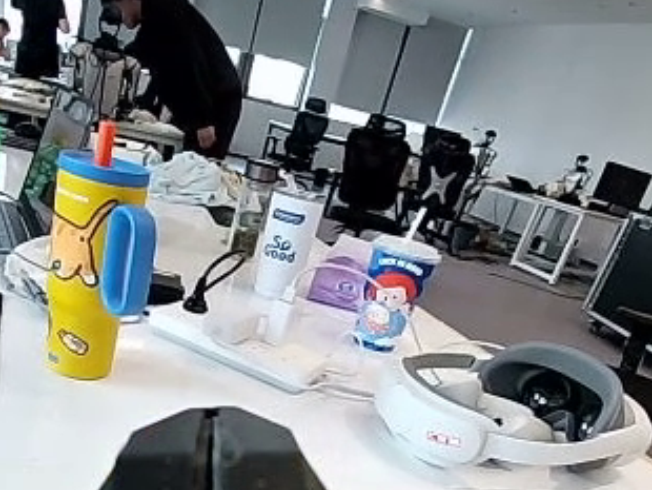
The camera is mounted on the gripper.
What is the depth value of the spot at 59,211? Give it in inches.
About 22in.

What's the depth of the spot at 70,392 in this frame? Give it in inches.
About 22in.

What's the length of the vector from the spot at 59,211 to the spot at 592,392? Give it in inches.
About 23in.

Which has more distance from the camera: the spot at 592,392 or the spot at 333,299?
The spot at 333,299.

